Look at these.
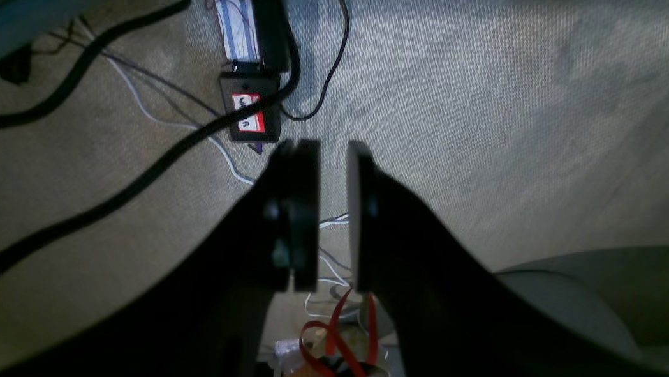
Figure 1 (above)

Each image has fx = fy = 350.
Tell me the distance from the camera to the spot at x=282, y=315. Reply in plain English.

The z-distance from the camera to the spot at x=282, y=315 is 118.7 centimeters.

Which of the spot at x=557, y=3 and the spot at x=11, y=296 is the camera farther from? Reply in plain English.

Out of the spot at x=557, y=3 and the spot at x=11, y=296, the one further from the camera is the spot at x=11, y=296.

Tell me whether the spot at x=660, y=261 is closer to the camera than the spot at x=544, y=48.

no

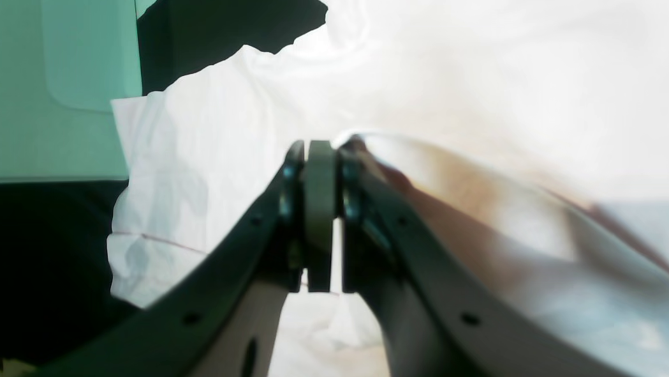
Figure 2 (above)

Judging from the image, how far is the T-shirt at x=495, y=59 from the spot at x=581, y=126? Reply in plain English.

Going straight from the T-shirt at x=495, y=59 to the spot at x=581, y=126 covers 5.7 centimeters.

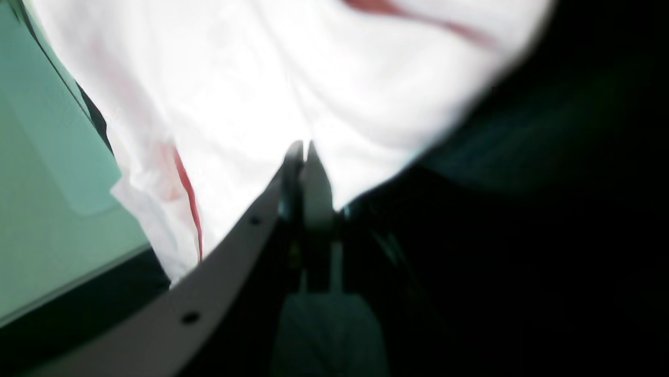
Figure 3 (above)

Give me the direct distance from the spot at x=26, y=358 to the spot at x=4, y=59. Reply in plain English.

Measured point to point, the spot at x=26, y=358 and the spot at x=4, y=59 are 57.7 centimeters apart.

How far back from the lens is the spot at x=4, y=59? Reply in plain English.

The distance from the camera to the spot at x=4, y=59 comes out to 68.7 centimeters.

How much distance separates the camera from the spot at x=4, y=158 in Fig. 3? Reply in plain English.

The distance from the camera to the spot at x=4, y=158 in Fig. 3 comes out to 62.7 centimeters.

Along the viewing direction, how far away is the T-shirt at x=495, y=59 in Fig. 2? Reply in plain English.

The camera is separated from the T-shirt at x=495, y=59 in Fig. 2 by 19.5 centimeters.

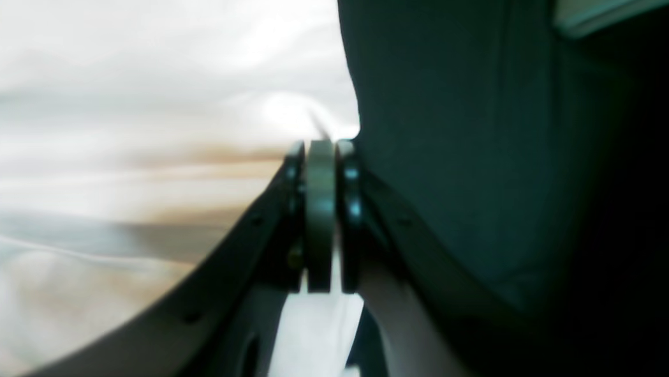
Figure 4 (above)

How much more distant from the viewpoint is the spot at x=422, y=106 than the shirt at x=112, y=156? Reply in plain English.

The depth gap between the shirt at x=112, y=156 and the farther spot at x=422, y=106 is 3.9 centimeters.

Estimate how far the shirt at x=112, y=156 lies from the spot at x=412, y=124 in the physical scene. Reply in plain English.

The direct distance between the spot at x=412, y=124 and the shirt at x=112, y=156 works out to 17.6 centimeters.

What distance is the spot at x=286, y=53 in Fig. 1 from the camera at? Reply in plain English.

The range from the camera to the spot at x=286, y=53 in Fig. 1 is 59.2 centimeters.

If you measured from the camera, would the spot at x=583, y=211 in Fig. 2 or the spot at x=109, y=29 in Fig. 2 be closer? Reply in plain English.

Comparing the spot at x=583, y=211 in Fig. 2 and the spot at x=109, y=29 in Fig. 2, the smaller distance from the camera belongs to the spot at x=583, y=211 in Fig. 2.

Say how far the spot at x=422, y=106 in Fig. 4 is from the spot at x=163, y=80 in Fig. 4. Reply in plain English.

Between the spot at x=422, y=106 in Fig. 4 and the spot at x=163, y=80 in Fig. 4, the distance is 15.5 centimeters.

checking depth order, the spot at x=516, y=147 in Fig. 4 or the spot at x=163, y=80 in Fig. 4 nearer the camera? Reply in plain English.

The spot at x=516, y=147 in Fig. 4 and the spot at x=163, y=80 in Fig. 4 differ in depth, and the closer of them is the spot at x=163, y=80 in Fig. 4.

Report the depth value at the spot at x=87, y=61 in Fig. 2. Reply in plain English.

The distance from the camera to the spot at x=87, y=61 in Fig. 2 is 51.2 centimeters.

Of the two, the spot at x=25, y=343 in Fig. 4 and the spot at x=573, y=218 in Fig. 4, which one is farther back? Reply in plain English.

Of the spot at x=25, y=343 in Fig. 4 and the spot at x=573, y=218 in Fig. 4, the camera is farther from the spot at x=573, y=218 in Fig. 4.

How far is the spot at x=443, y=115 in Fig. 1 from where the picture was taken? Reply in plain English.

The scene depth at the spot at x=443, y=115 in Fig. 1 is 72.6 centimeters.

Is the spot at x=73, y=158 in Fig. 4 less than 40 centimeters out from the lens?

yes

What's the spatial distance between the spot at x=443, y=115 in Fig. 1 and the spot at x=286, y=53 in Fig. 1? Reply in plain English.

The spot at x=443, y=115 in Fig. 1 and the spot at x=286, y=53 in Fig. 1 sit about 34.3 centimeters from each other.

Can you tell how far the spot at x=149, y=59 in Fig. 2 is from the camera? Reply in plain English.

Relative to the camera, the spot at x=149, y=59 in Fig. 2 sits at a depth of 49.4 centimeters.

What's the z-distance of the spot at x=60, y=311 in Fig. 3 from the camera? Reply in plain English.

The z-distance from the camera to the spot at x=60, y=311 in Fig. 3 is 58.5 centimeters.

